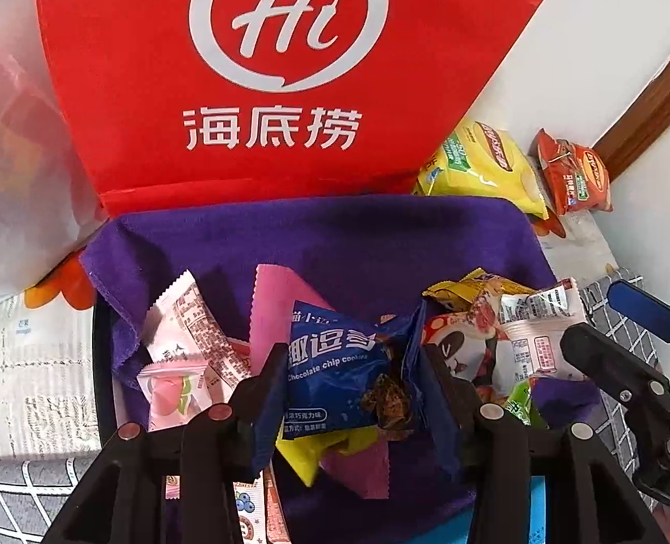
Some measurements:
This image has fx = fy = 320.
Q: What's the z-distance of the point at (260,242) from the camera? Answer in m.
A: That's 0.206 m.
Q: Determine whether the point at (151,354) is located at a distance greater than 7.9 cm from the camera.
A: Yes.
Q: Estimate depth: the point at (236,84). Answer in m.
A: It's roughly 0.124 m from the lens.
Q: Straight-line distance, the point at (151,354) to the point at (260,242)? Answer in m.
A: Just about 0.100 m.
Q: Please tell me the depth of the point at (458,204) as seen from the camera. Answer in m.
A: 0.241 m.
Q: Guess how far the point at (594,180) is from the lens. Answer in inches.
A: Depth: 13.8 in.
